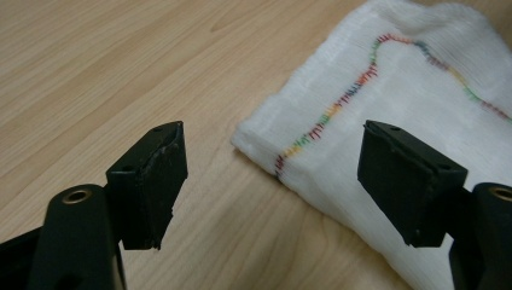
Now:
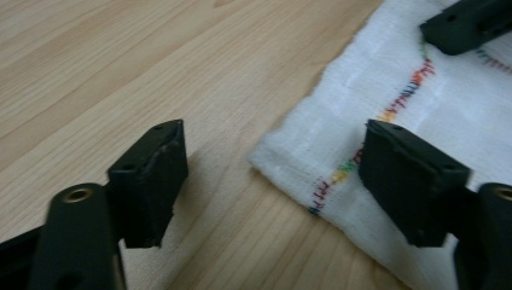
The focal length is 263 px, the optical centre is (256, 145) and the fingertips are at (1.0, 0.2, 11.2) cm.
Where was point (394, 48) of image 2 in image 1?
[346, 57]
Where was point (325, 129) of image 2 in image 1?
[283, 115]
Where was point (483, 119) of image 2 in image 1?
[408, 109]
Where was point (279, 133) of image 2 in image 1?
[249, 120]
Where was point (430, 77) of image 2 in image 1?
[373, 78]
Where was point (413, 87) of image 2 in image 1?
[356, 87]
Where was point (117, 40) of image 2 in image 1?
[139, 61]
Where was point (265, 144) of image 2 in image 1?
[239, 129]
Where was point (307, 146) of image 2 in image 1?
[268, 127]
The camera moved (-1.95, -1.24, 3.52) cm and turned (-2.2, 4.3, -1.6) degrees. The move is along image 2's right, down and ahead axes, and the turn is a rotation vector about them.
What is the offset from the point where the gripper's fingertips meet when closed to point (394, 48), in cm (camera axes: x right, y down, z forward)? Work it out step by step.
Match in image 1: (346, 57)
Lens distortion: small
Without the rotation = (346, 57) rotated by (2.2, -4.3, 1.6) degrees = (328, 50)
Parallax in x = 328 - 394 = -66 px
Pixels from centre = 328 - 256 = 72 px
Depth = (focal length * move right - pixels from centre * move ahead) / parallax = (263 * (-1.95) - 72 * 3.52) / (-66) = (-512.85 - 253.44) / (-66) = -766.29 / (-66) = 11.6 cm
Right of the camera = (x - centre x) * depth / focal length = (394 - 256) * 11.6 / 263 = 6.1 cm
Down from the camera = (y - centre y) * depth / focal length = (48 - 145) * 11.6 / 263 = -4.3 cm
From the fingertips = (right, down, depth) - fingertips = (6.1, -4.3, 11.6) - (1.0, 0.2, 11.2) = (5.1, -4.5, 0.4) cm
Between the fingers? no
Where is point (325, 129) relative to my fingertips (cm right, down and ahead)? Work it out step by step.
Match in image 1: (283, 115)
Lens distortion: small
Without the rotation = (283, 115) rotated by (2.2, -4.3, 1.6) degrees = (264, 105)
Parallax in x = 264 - 325 = -61 px
Pixels from centre = 264 - 256 = 8 px
Depth = (focal length * move right - pixels from centre * move ahead) / parallax = (263 * (-1.95) - 8 * 3.52) / (-61) = (-512.85 - 28.16) / (-61) = -541.01 / (-61) = 8.9 cm
Right of the camera = (x - centre x) * depth / focal length = (325 - 256) * 8.9 / 263 = 2.3 cm
Down from the camera = (y - centre y) * depth / focal length = (129 - 145) * 8.9 / 263 = -0.5 cm
From the fingertips = (right, down, depth) - fingertips = (2.3, -0.5, 8.9) - (1.0, 0.2, 11.2) = (1.3, -0.7, -2.3) cm
Between the fingers? maybe
